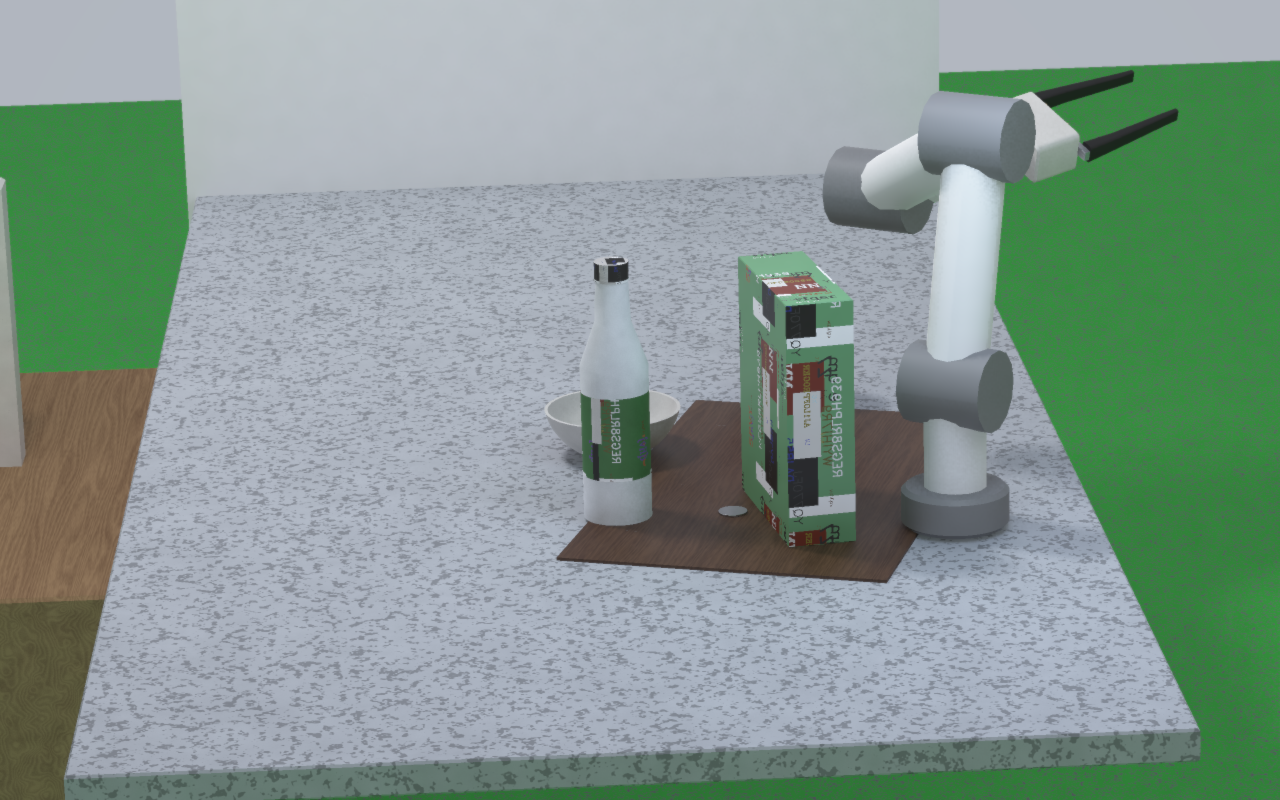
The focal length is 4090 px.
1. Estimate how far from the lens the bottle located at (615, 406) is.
approx. 3.54 m
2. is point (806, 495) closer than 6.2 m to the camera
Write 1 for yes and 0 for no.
1
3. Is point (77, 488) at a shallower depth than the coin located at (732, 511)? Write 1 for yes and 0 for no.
0
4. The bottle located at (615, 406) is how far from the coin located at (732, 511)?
approx. 0.15 m
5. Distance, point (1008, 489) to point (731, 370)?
approx. 0.54 m
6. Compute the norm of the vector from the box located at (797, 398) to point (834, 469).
approx. 0.07 m
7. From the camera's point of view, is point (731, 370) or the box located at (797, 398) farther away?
point (731, 370)
